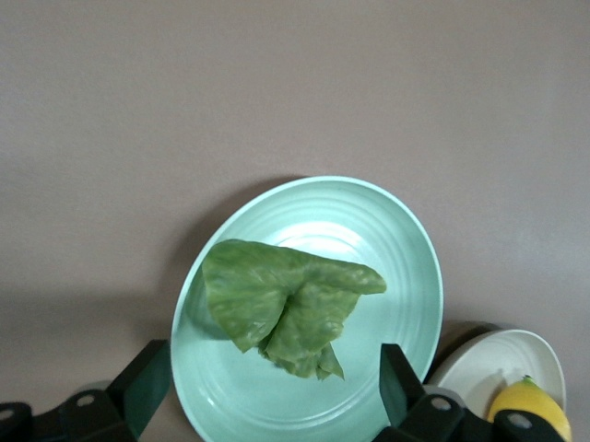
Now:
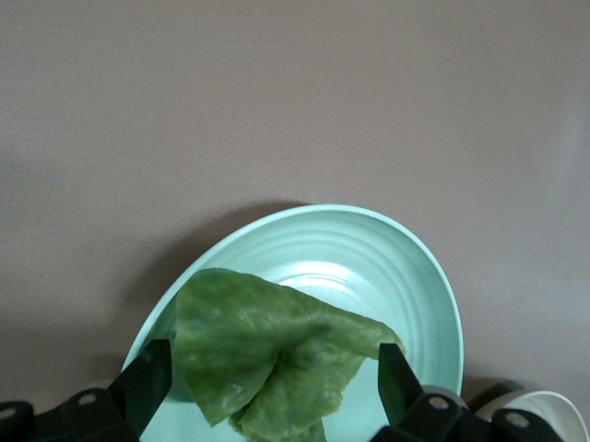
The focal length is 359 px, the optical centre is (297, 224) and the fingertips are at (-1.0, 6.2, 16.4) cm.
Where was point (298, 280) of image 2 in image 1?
[297, 238]
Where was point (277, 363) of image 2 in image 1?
[286, 304]
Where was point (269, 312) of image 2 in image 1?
[272, 268]
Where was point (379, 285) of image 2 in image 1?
[367, 238]
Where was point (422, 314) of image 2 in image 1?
[405, 266]
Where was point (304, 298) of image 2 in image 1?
[298, 254]
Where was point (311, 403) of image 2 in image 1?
[317, 332]
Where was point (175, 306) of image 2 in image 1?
[202, 271]
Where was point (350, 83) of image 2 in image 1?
[335, 73]
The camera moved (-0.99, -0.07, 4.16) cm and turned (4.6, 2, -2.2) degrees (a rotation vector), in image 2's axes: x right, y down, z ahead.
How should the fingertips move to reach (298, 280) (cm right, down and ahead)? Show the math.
Match in image 1: (297, 238)
Lens distortion: small
Without the rotation = (297, 238) rotated by (-4.6, -2, 2.2) degrees = (283, 267)
Disparity in x = 283 - 298 = -15 px
Pixels from centre = 283 - 297 = -14 px
Depth = (focal length * move right - pixels from centre * move ahead) / disparity = (359 * (-0.99) - (-14) * 4.16) / (-15) = (-355.41 - (-58.24)) / (-15) = -297.17 / (-15) = 19.8 cm
Right of the camera = (x - centre x) * depth / focal length = (298 - 297) * 19.8 / 359 = 0.1 cm
Down from the camera = (y - centre y) * depth / focal length = (280 - 224) * 19.8 / 359 = 3.1 cm
From the fingertips = (right, down, depth) - fingertips = (0.1, 3.1, 19.8) - (-1.0, 6.2, 16.4) = (1.1, -3.1, 3.4) cm
Between the fingers? no
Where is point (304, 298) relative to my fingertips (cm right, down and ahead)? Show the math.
Match in image 1: (298, 254)
Lens distortion: small, but the shift is too small to rely on once the turn is undone
Depth by eye ≈ 15.9 cm
Right of the camera = (x - centre x) * depth / focal length = (304 - 297) * 15.9 / 359 = 0.3 cm
Down from the camera = (y - centre y) * depth / focal length = (298 - 224) * 15.9 / 359 = 3.3 cm
From the fingertips = (right, down, depth) - fingertips = (0.3, 3.3, 15.9) - (-1.0, 6.2, 16.4) = (1.3, -2.9, -0.5) cm
Between the fingers? no
